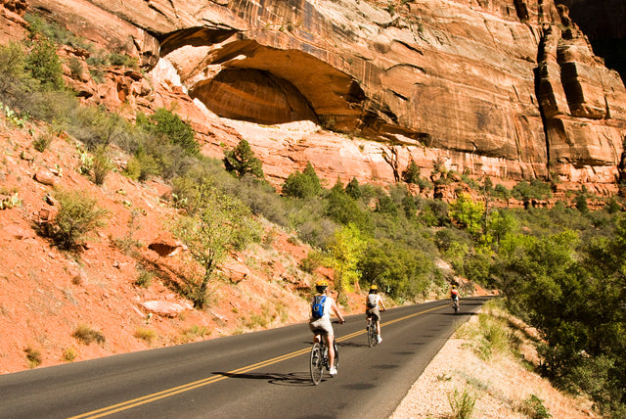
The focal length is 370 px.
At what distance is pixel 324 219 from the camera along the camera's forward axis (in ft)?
112

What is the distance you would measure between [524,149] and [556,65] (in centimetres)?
1993

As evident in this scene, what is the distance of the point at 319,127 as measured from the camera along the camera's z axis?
193ft

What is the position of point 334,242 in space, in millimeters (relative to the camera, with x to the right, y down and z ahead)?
(1466, 2284, 25500)

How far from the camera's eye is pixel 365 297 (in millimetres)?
25812

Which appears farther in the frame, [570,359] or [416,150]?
[416,150]

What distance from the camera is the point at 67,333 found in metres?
8.27

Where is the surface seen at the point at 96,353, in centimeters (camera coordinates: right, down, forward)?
(-489, 325, 825)

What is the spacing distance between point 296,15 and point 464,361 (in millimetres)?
46749

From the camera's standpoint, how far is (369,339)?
10.0 m

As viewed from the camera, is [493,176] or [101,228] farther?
[493,176]

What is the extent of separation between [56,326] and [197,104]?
4186 centimetres

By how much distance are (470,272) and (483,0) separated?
203 feet

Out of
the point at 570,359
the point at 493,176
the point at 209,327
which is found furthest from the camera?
the point at 493,176

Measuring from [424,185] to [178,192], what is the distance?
1966 inches

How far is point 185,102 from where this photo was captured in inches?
1587

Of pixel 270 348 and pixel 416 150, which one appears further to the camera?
pixel 416 150

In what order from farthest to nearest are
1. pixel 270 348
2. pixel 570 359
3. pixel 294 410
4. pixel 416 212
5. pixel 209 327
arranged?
pixel 416 212 > pixel 570 359 > pixel 209 327 > pixel 270 348 > pixel 294 410

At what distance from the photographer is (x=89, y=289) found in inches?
394

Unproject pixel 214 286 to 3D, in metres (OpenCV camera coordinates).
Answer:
(-3.86, 3.02, 14.38)

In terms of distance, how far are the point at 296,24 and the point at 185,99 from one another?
16.8 meters

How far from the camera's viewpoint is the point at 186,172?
25.5 meters

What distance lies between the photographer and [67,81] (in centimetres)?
2544
